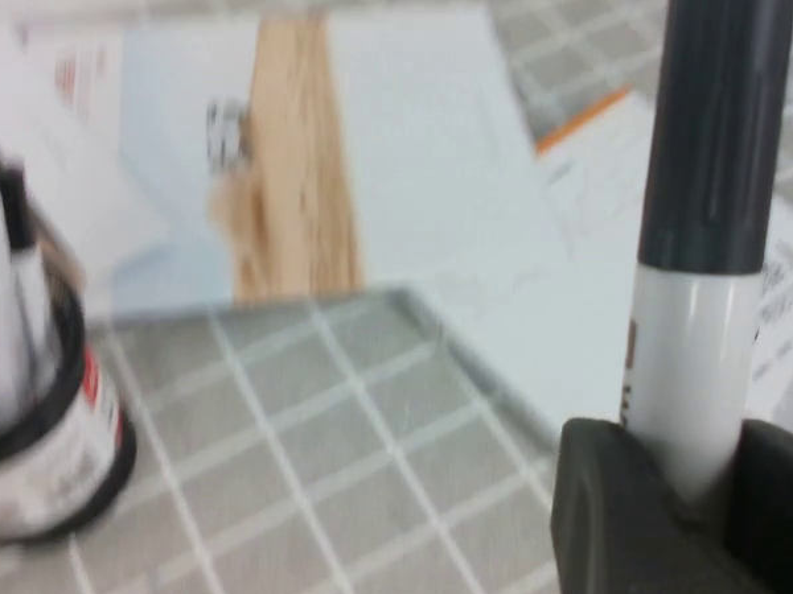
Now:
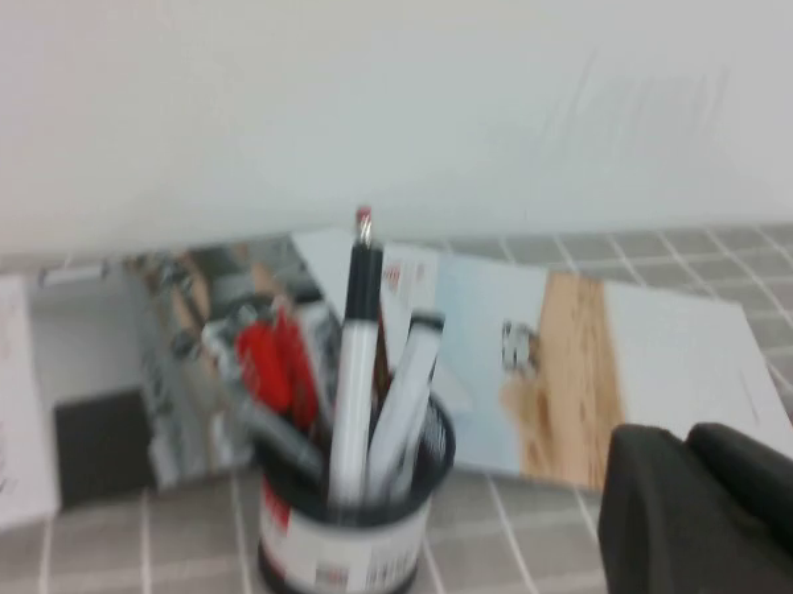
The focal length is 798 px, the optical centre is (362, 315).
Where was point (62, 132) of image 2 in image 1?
out of view
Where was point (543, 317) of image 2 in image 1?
[255, 85]
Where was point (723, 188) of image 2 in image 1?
out of view
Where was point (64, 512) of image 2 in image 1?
out of view
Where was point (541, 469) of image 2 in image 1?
[257, 289]
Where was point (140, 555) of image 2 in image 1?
out of view
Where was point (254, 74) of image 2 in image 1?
out of view
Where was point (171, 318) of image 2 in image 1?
out of view
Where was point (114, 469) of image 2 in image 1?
out of view
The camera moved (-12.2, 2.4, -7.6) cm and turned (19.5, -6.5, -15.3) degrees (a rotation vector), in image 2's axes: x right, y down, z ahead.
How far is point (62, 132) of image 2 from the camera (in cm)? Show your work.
Same point in image 1: out of view, so can't triangulate
Depth by eye ≈ 54.0 cm
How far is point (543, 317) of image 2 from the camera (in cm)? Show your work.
Same point in image 1: (255, 85)
Lens distortion: small
Without the rotation = (255, 85) rotated by (-19.5, 6.5, 15.3) degrees = (374, 353)
Disparity in x = 374 - 543 = -169 px
Pixels from centre = 374 - 362 = 12 px
Depth = (focal length × move right - pixels from centre × move ahead) / disparity = (798 × (-12.2) - 12 × (-7.6)) / (-169) = (-9735.6 - (-91.2)) / (-169) = -9644.4 / (-169) = 57.1 cm
